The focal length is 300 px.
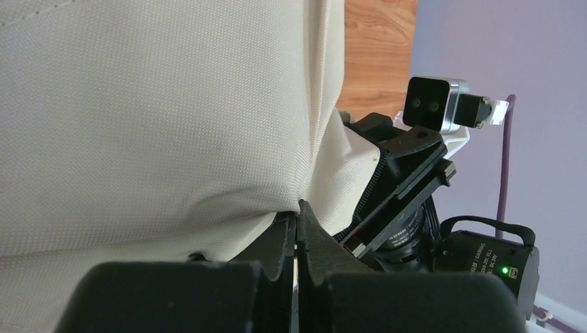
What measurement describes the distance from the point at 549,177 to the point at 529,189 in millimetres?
40

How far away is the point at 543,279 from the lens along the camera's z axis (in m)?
0.637

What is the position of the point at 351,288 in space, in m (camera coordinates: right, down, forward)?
(0.006, 0.013, 0.032)

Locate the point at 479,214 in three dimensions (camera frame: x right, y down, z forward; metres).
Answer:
(0.424, 0.106, 0.698)

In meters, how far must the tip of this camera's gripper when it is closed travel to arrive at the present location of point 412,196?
0.088

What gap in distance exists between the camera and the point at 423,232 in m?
0.226

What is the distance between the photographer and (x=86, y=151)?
97 mm

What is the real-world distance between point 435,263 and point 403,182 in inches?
3.58

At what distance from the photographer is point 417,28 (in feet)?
2.196

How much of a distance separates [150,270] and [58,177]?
8.5 centimetres

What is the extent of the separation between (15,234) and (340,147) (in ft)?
0.436

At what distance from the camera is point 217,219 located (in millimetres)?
121

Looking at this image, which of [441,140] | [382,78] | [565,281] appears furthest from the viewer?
[565,281]

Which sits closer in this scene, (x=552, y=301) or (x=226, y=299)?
(x=226, y=299)

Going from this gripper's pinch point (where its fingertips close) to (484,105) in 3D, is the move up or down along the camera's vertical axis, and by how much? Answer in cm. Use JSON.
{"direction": "up", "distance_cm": 6.4}

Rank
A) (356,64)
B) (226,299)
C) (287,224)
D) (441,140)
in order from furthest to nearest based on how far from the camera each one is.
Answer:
1. (356,64)
2. (441,140)
3. (287,224)
4. (226,299)

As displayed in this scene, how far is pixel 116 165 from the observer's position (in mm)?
102

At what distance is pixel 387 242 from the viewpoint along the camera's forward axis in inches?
8.52

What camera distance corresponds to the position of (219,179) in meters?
0.114

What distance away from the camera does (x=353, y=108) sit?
0.497 metres

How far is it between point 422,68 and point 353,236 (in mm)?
621

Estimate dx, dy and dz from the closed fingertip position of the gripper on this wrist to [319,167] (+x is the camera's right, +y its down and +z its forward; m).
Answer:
(0.012, -0.018, 0.006)

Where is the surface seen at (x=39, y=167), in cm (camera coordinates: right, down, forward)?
(-7.9, -0.1, 9.0)

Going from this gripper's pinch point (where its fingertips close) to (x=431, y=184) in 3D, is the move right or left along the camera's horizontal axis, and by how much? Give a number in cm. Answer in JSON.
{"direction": "right", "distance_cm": 8.9}

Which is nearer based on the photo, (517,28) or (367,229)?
(367,229)

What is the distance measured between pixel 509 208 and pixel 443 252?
55.1 centimetres
